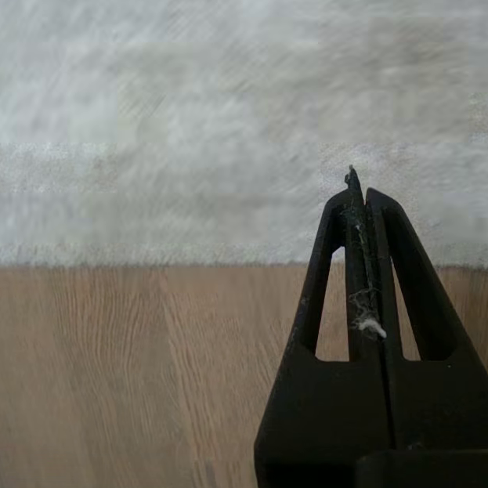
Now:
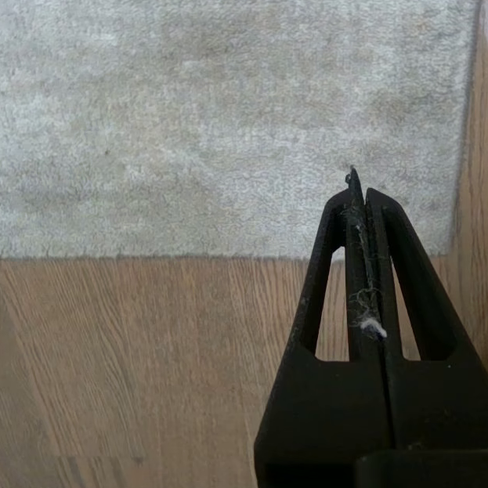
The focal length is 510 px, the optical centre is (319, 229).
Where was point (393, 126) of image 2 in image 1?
out of view
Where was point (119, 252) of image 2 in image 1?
[292, 259]
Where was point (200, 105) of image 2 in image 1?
[397, 112]
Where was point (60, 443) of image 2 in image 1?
[200, 450]
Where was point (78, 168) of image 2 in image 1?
[262, 175]
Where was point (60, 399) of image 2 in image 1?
[206, 405]
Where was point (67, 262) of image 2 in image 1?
[235, 269]
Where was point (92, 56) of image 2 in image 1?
[293, 62]
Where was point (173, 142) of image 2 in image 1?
[365, 149]
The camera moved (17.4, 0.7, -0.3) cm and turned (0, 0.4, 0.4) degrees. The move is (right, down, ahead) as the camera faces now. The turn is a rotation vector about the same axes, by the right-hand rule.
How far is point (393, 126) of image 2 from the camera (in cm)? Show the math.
Same point in image 1: out of view, so can't triangulate
Depth by eye ≈ 45.5 cm
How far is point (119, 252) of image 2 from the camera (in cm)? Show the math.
Same point in image 1: (292, 259)
Lens distortion: small
Corrected for the turn = (292, 259) rotated by (0, -0.4, -0.4) degrees = (289, 259)
Disparity in x = 289 - 119 = 170 px
Pixels from centre = 289 - 319 = -30 px
Depth = (focal length · move right - pixels from centre · move ahead) / disparity = (510 · 17.4 - (-30) · (-0.3)) / 170 = (8874 - 9) / 170 = 8865 / 170 = 52.1 cm
